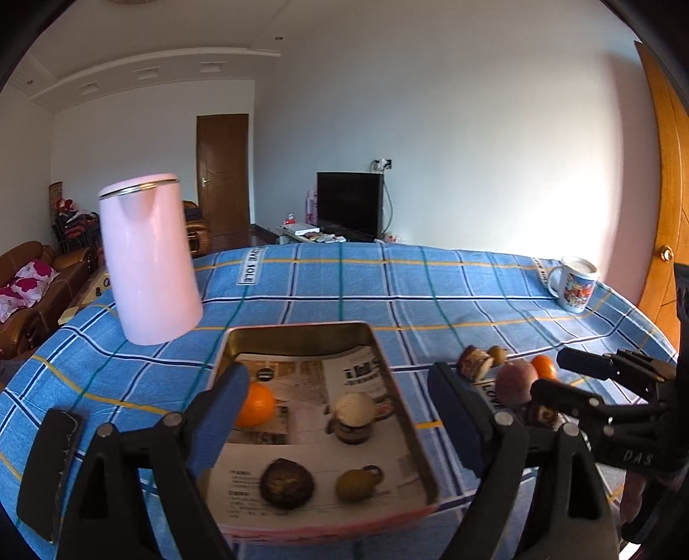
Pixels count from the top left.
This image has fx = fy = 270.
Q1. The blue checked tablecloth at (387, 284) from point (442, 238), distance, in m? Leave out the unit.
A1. 1.222

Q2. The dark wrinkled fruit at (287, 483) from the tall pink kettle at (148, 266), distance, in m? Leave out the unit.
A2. 0.281

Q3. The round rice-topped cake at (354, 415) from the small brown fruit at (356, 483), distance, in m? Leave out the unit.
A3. 0.054

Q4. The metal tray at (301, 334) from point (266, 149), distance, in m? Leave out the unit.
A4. 3.866

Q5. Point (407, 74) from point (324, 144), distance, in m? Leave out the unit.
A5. 1.108

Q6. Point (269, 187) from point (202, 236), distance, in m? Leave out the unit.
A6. 1.214

